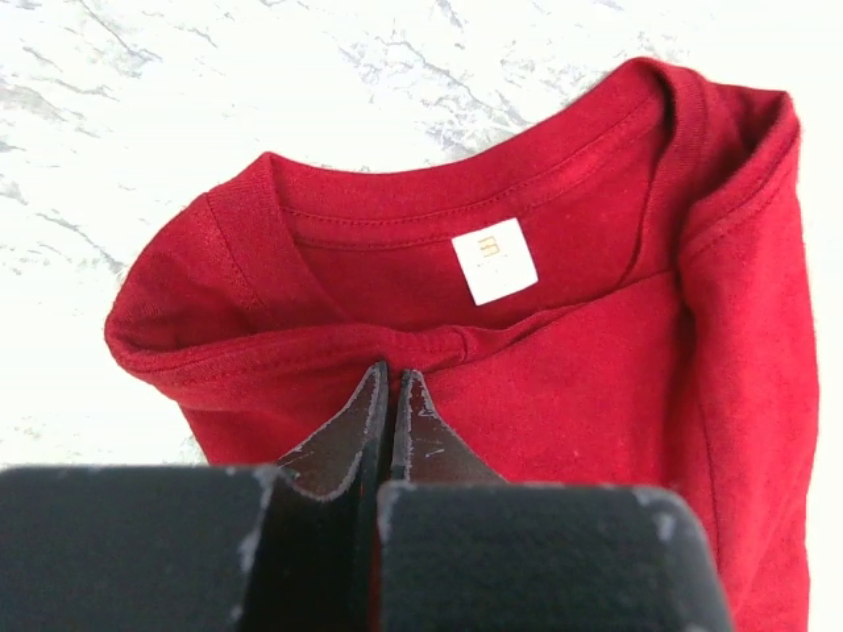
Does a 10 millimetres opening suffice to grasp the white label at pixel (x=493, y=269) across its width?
No
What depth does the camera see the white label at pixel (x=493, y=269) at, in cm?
About 17.6 centimetres
